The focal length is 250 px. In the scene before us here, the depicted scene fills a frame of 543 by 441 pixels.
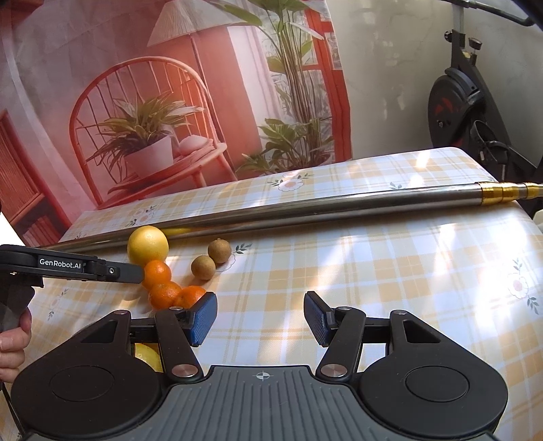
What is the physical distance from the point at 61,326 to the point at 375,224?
17.81 inches

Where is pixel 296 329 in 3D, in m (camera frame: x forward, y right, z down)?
(0.204, 0.031, 0.078)

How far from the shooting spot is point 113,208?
1.768 ft

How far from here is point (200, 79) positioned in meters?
0.583

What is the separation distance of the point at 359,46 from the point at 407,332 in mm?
1317

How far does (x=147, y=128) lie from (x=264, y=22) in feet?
1.535

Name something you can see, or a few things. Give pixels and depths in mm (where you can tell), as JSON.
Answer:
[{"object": "printed backdrop", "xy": [170, 102], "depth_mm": 582}, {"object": "longans", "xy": [203, 267], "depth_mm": 265}, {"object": "yellow citrus", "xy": [148, 246], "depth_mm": 284}, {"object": "exercise bike", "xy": [468, 102]}]

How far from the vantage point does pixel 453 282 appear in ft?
0.595

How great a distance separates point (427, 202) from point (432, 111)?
1074 millimetres

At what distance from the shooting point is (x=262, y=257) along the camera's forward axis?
279 mm

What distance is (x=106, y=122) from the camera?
529mm

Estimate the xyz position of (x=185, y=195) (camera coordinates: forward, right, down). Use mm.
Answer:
(461, -141, -79)

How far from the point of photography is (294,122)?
0.778 m

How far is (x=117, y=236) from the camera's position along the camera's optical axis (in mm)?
362

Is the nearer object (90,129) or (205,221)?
(205,221)

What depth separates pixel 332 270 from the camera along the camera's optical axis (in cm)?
23.9

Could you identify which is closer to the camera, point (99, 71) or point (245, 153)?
point (99, 71)

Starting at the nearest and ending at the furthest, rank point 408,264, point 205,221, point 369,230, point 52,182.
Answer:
point 408,264 < point 369,230 < point 205,221 < point 52,182
